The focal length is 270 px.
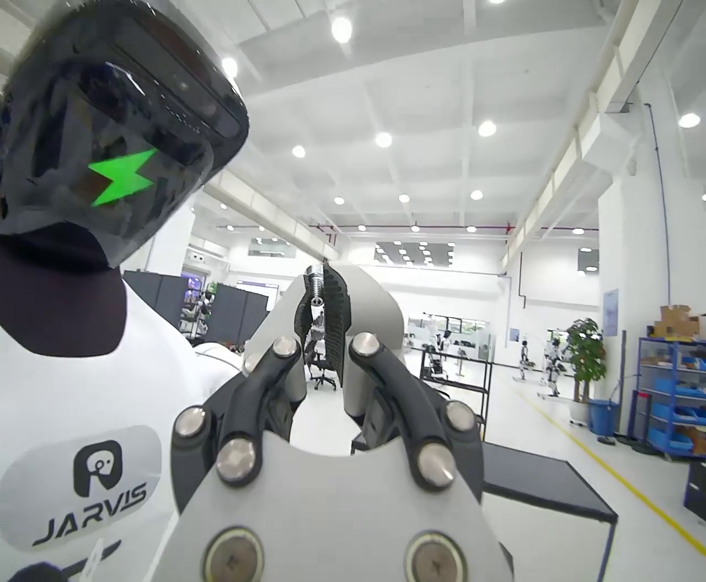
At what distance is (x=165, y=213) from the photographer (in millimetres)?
251

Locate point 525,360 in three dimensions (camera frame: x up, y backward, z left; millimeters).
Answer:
(-1833, -5969, -4386)

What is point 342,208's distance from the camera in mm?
7137

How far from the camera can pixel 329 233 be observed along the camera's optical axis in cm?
800.6

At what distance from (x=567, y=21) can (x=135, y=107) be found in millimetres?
4546

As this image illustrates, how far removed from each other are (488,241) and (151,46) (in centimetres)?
818.5

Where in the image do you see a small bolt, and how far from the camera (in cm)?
(314, 282), 12.3 cm

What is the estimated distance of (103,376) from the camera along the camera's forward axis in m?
0.19

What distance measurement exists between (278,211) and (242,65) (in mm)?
3527

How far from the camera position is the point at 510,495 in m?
0.67

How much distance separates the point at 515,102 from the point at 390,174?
2.51 metres

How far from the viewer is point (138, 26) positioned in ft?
0.50

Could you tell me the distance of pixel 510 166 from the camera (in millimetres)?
4710

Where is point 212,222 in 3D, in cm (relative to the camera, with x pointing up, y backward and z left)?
(152.2, -678.8, 323.5)

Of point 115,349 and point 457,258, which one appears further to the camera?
point 457,258

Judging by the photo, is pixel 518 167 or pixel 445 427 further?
pixel 518 167

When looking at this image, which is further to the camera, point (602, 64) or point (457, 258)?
point (457, 258)

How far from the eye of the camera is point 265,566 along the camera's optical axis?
0.140 feet
